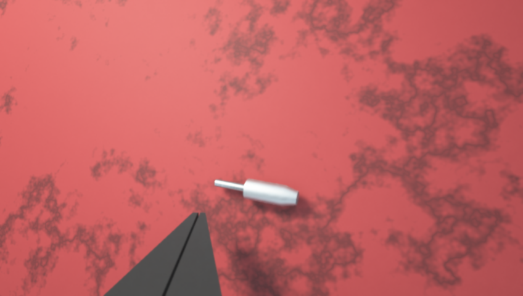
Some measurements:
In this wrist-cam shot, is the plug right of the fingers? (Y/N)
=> Y
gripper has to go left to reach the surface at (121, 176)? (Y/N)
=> Y
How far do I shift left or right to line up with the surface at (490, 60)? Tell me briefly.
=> Close to 13.3 centimetres to the right.
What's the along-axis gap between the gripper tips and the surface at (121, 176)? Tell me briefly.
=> 4.1 centimetres along the approach axis.
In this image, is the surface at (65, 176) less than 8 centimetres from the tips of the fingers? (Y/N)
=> N
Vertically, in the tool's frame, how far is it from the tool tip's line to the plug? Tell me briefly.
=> 1.1 centimetres up in the wrist view.
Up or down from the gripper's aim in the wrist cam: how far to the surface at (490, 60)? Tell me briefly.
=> The surface at (490, 60) is 7.2 centimetres up.
